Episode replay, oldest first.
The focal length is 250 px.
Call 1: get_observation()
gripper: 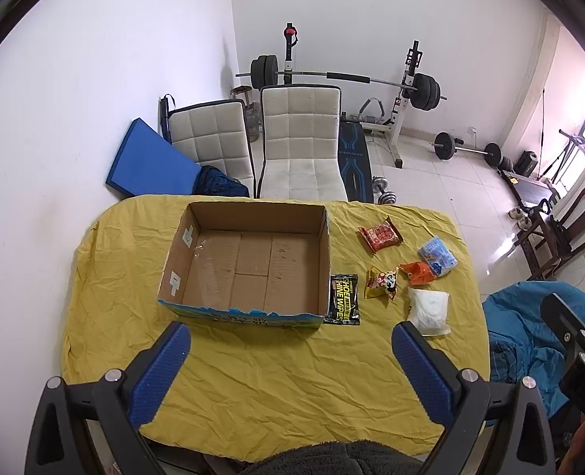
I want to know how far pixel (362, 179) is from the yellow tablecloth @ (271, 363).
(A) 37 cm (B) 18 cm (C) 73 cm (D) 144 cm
D
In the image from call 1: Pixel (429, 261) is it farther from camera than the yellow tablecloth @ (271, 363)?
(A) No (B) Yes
B
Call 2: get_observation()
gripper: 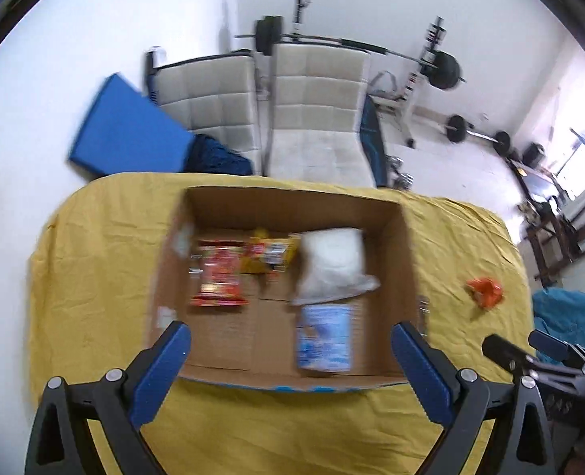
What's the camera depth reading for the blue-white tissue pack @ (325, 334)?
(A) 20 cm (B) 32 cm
B
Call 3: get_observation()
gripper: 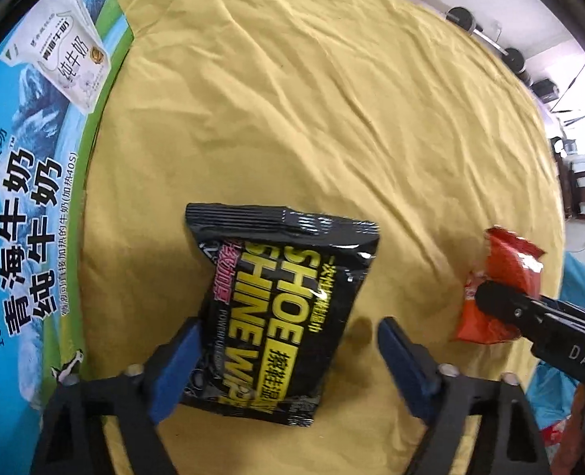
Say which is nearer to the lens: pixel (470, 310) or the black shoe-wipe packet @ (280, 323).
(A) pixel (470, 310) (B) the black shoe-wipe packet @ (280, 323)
B
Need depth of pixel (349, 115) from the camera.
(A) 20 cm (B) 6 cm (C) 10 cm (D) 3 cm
C
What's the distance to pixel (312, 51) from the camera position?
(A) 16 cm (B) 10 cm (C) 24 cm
B
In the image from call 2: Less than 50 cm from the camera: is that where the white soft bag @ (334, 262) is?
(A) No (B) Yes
B
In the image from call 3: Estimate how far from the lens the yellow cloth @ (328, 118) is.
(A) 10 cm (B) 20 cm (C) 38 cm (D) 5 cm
A
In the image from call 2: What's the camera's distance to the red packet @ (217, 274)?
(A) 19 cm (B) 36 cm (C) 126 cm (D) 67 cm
B
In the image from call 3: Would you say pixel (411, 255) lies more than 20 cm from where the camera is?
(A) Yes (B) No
B
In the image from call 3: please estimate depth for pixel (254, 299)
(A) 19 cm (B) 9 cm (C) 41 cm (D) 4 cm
B
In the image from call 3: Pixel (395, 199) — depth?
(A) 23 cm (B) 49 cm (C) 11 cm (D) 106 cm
C
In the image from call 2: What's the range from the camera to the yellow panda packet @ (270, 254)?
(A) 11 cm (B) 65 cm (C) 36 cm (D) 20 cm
C
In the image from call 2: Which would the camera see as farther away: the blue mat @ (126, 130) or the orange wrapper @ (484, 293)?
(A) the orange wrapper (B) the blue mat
B
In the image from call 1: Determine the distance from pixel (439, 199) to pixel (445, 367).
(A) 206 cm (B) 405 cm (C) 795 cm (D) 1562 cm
A
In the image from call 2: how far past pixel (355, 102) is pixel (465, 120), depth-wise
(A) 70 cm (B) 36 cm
A
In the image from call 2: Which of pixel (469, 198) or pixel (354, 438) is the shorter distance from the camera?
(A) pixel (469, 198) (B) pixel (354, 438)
B
